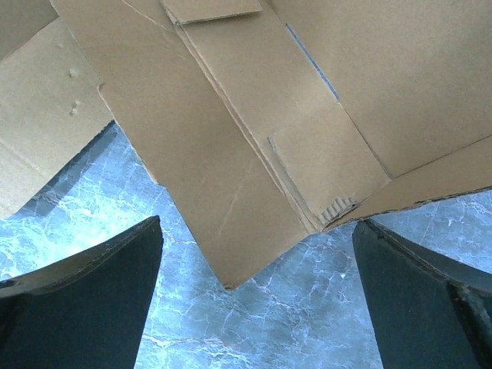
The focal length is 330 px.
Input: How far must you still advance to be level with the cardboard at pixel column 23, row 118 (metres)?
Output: about 0.067 metres
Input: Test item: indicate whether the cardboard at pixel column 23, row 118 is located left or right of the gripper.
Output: left
